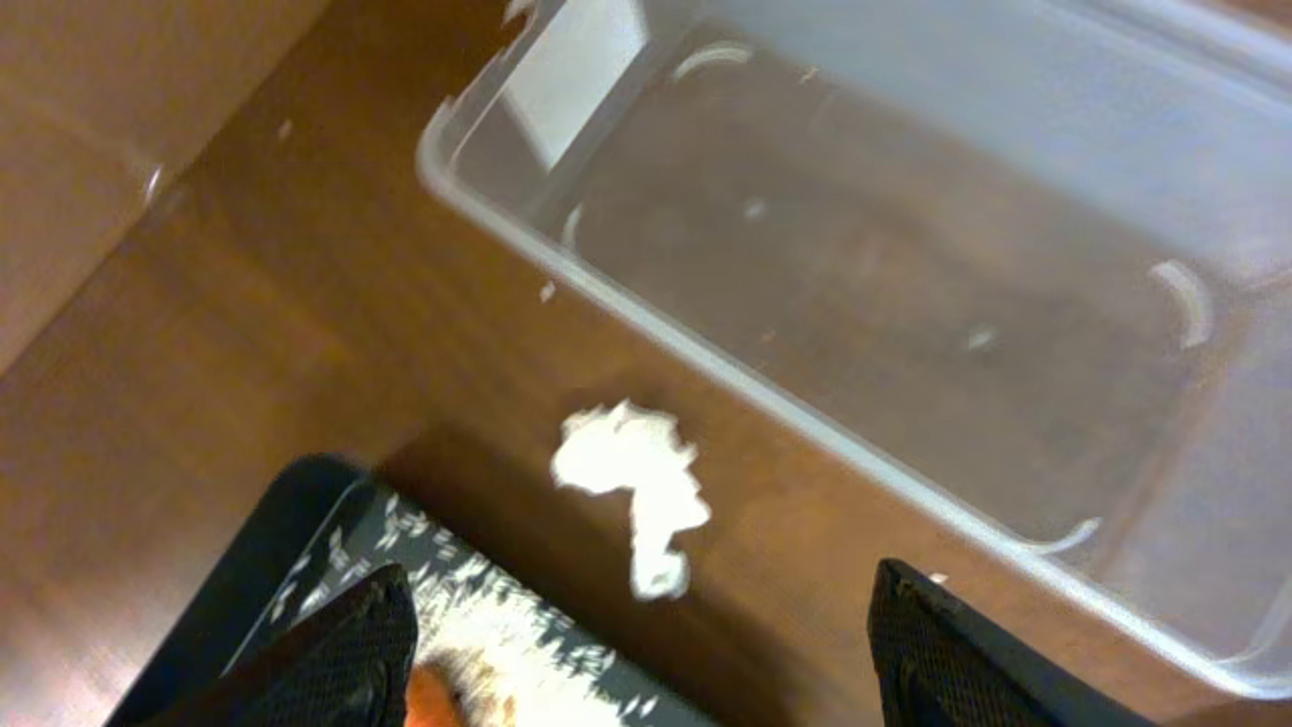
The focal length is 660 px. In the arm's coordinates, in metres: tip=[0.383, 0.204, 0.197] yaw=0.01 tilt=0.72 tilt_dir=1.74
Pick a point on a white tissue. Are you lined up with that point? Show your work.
White tissue: at (620, 451)
Where the gripper would land if it went straight down: (703, 554)
Error right in the image: about -0.037 m
Error up in the image: about 0.044 m
Image right, in the arm's axes = (cos(yaw), sin(yaw)) = (cos(0.01), sin(0.01)) = (1.000, 0.010)
Image up, in the arm's axes = (-sin(yaw), cos(yaw)) = (-0.010, 1.000)
Move = error right * image right + error up * image up = -0.037 * (1.000, 0.010) + 0.044 * (-0.010, 1.000) = (-0.037, 0.044) m
Goal = tip + move = (0.383, 0.204) + (-0.037, 0.044) = (0.346, 0.248) m
Length of the move = sqrt((-0.037)^2 + 0.044^2) = 0.057 m
Lined up (within 0.02 m)? 0.057 >= 0.02, so no
